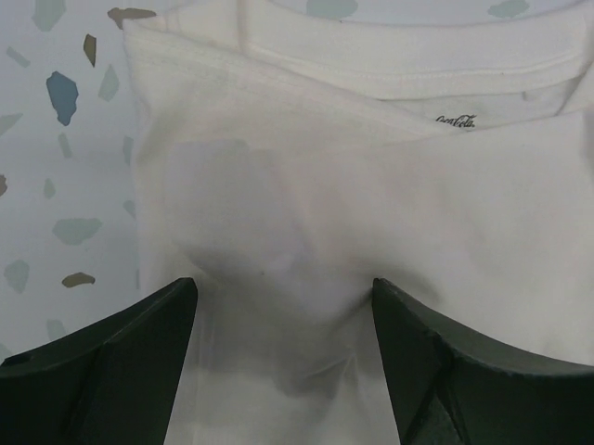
**Question:** How far forward is the shirt seen at <371, 186>, measured from the fingertips along where the gripper points?
[A] 2.5 cm
[B] 5.1 cm
**Answer:** A

**Question:** How far must the arm move sideways so the gripper is aligned with the shirt seen at <371, 186>?
[A] left 3.5 cm
[B] right 3.5 cm
**Answer:** B

